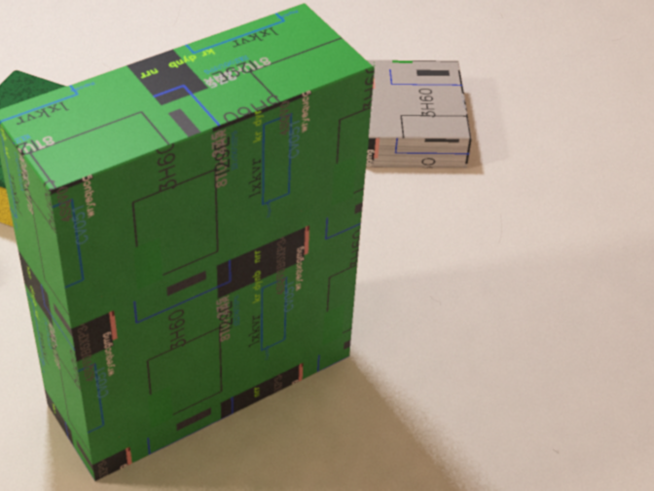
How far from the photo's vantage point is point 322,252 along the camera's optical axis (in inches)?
26.38

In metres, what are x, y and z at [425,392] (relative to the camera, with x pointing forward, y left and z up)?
(0.738, -0.057, -0.085)

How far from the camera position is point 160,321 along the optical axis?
62.8 cm

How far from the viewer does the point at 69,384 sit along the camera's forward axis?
64.4cm

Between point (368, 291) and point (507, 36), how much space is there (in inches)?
11.59

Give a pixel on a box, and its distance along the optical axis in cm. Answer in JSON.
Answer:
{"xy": [418, 115], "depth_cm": 86.9}

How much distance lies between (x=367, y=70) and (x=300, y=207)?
81 mm

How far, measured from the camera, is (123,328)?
0.61m

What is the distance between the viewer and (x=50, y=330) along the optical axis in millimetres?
635

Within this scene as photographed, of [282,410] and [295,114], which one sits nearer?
[295,114]

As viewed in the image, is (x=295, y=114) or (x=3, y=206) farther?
(x=3, y=206)

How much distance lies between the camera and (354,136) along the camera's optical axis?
623 millimetres

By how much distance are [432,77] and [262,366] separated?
0.952ft

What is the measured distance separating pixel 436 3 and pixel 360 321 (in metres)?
0.34

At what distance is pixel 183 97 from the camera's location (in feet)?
1.89

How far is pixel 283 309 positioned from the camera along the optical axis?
68.3 centimetres

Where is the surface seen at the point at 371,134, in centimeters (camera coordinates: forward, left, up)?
(85.2, -3.0, 7.4)

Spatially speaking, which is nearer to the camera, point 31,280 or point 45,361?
point 31,280
